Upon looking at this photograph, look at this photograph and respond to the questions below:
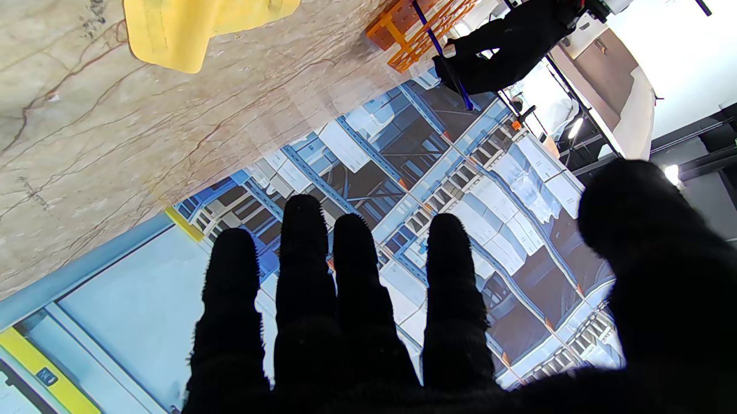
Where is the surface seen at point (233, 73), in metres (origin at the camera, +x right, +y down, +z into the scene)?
(-0.122, -0.120, 0.284)

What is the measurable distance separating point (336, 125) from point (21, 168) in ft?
1.66

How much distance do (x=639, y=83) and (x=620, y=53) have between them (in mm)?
270

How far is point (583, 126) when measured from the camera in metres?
4.54

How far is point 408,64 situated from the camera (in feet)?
1.51

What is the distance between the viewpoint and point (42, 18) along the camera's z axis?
14.3 centimetres

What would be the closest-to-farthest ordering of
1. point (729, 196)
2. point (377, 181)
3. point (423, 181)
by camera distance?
point (377, 181), point (423, 181), point (729, 196)

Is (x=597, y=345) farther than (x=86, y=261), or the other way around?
(x=597, y=345)

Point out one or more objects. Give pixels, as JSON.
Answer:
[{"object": "rod", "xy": [439, 50]}]

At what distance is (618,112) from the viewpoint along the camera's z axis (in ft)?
6.91

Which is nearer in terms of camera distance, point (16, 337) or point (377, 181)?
point (16, 337)

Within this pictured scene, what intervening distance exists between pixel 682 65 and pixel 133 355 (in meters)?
4.92

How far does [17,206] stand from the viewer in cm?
23.7

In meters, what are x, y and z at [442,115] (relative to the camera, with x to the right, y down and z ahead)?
(0.198, -0.241, 0.838)

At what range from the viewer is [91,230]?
1.144 ft

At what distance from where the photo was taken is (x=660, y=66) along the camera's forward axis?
3301 millimetres

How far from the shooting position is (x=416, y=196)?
2.202ft

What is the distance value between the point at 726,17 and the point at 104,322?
4.72 meters
